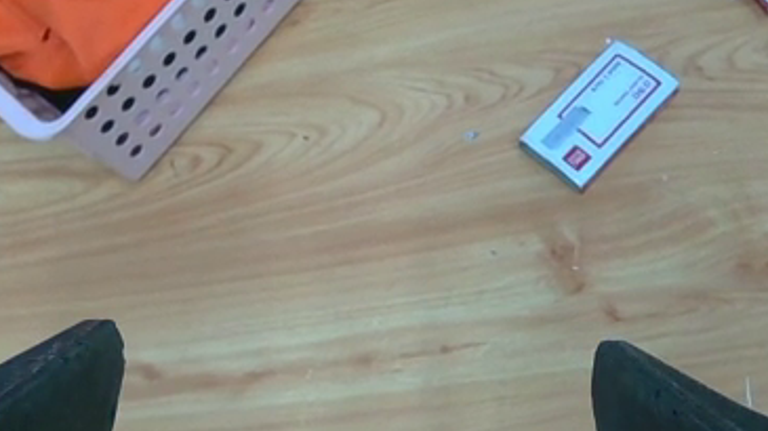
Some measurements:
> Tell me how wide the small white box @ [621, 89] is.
3.8 centimeters.
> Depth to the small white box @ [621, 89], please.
38.5 centimeters.
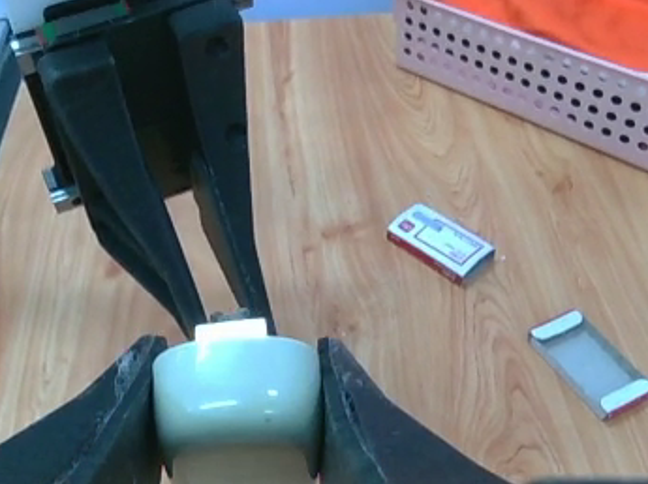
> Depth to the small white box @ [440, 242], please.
51.9 centimeters.
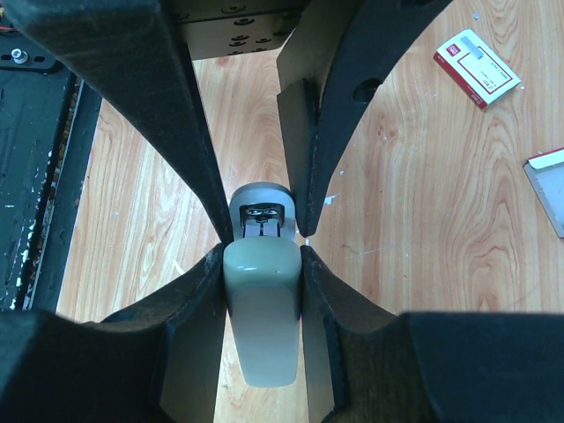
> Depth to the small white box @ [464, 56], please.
30.6 centimeters.
